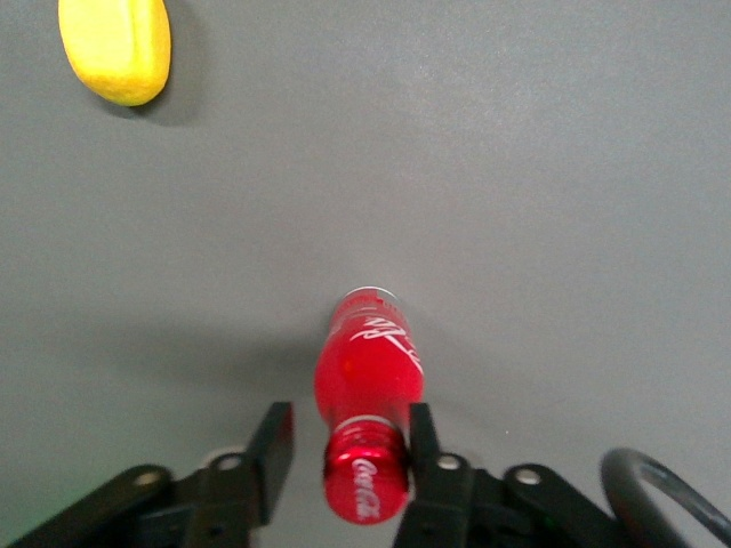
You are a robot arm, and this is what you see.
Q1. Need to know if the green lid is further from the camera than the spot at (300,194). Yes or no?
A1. I can't tell, because I don't see any green lid.

Q2. From the spot at (701,440), how far is the coke bottle at (367,457)? Report lengths in inches.
A2. 13.2 inches

